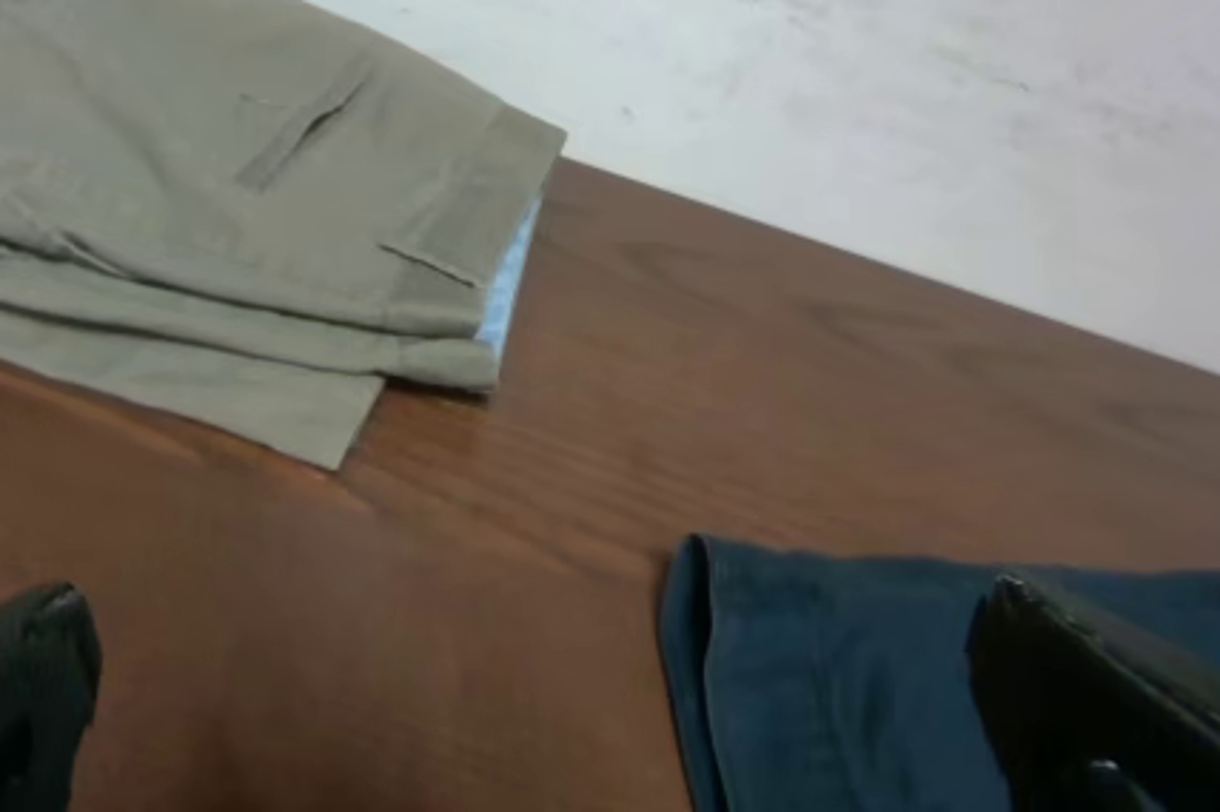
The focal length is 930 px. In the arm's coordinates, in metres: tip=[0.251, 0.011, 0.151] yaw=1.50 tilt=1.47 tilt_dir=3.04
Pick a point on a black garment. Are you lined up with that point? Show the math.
Black garment: at (810, 639)
Spot straight below the gripper: below the picture
Gap right in the picture ≈ 0.146 m
Gap up in the picture ≈ 0.142 m
Picture right, in the arm's axes = (cos(yaw), sin(yaw)) = (cos(1.50), sin(1.50)) = (0.071, 0.997)
Picture up, in the arm's axes = (-sin(yaw), cos(yaw)) = (-0.997, 0.071)
Move = gap right · picture right + gap up · picture up = 0.146 · (0.071, 0.997) + 0.142 · (-0.997, 0.071) = (-0.131, 0.156) m
New position = tip + move = (0.251, 0.011) + (-0.131, 0.156) = (0.120, 0.167) m
Distance to move = √((-0.131)² + 0.156²) = 0.204 m
Lined up (within 0.02 m)? 0.204 ≥ 0.02, so no
